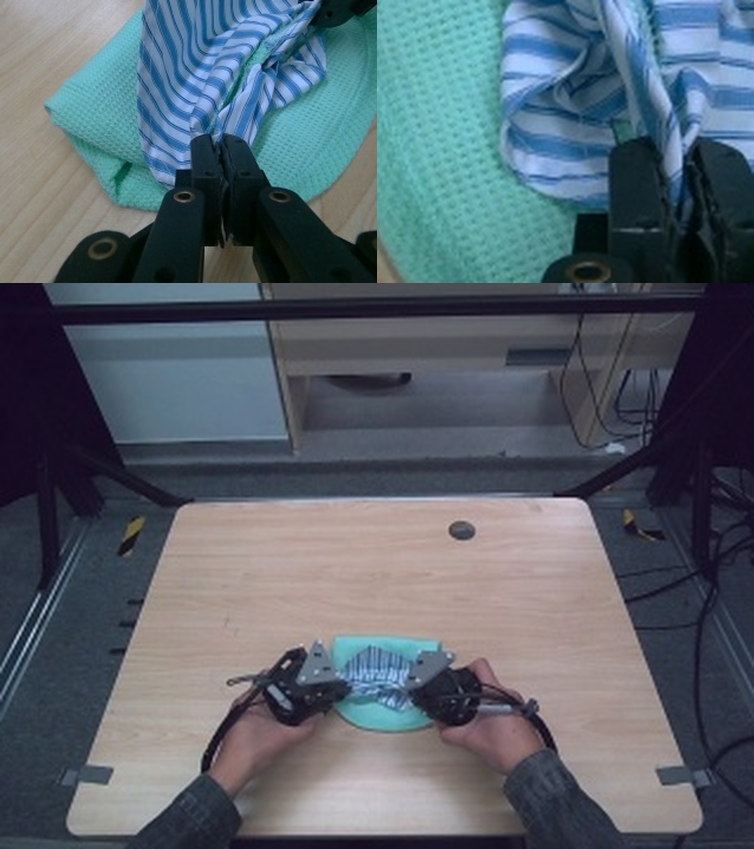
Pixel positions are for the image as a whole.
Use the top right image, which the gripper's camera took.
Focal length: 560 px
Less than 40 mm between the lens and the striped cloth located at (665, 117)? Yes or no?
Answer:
no
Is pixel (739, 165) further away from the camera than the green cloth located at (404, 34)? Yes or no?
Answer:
no
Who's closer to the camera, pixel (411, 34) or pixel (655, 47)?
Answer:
pixel (655, 47)
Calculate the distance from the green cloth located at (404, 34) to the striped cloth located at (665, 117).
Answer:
65 mm
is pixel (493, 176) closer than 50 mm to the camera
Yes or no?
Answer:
no
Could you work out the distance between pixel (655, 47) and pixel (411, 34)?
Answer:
58 mm
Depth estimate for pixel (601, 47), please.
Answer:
102 mm
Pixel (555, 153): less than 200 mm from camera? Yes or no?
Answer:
yes
